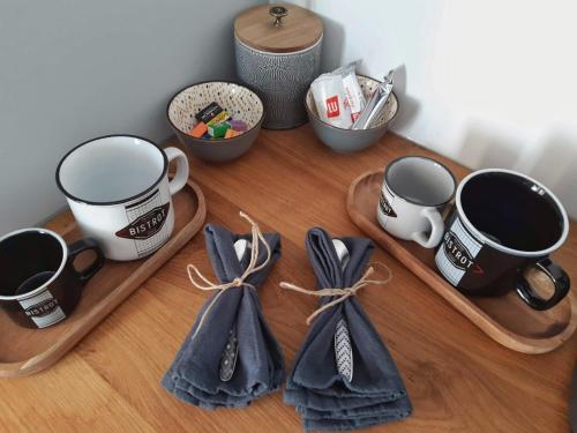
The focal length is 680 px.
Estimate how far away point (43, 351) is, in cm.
55.2
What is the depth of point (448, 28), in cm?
65.3
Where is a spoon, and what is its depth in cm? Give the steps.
Position in the image: (342, 325)
Edges: (339, 239), (349, 381)
Span in the image = √((349 − 339)² + (381 − 239)²) = 142 px
Actual span ≈ 11.4 cm
Distance from the camera = focal length × actual span / span in the image = 680 × 11.4 / 142 = 54.6 cm
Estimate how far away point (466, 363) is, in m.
0.57
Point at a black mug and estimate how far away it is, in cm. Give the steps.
Position in the image: (503, 237)
Edges: (476, 171), (534, 308)
Span in the image = √((534 − 476)² + (308 − 171)²) = 149 px
Actual span ≈ 12.9 cm
Distance from the camera = focal length × actual span / span in the image = 680 × 12.9 / 149 = 58.9 cm
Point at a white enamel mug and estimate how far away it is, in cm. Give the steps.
Position in the image: (122, 193)
Edges: (83, 143), (163, 244)
Span in the image = √((163 − 83)² + (244 − 143)²) = 129 px
Actual span ≈ 11.3 cm
Distance from the camera = focal length × actual span / span in the image = 680 × 11.3 / 129 = 59.6 cm
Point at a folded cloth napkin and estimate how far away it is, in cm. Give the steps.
Position in the image: (231, 329)
Edges: (215, 408), (247, 218)
Span in the image = √((247 − 215)² + (408 − 218)²) = 193 px
Actual span ≈ 15.3 cm
Distance from the camera = focal length × actual span / span in the image = 680 × 15.3 / 193 = 53.9 cm
